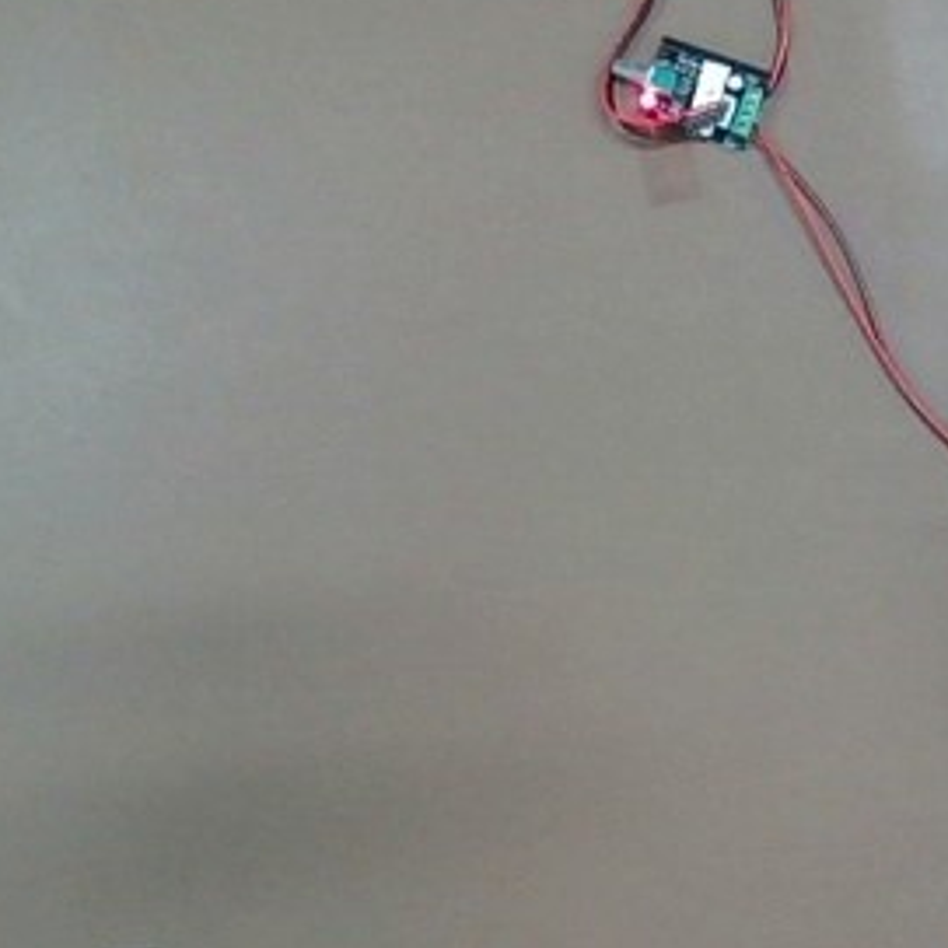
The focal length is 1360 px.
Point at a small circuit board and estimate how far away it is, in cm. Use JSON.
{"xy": [701, 92], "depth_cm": 57.1}
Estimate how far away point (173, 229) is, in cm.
59.1
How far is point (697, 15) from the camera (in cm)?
57.7
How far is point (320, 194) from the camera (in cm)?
58.8
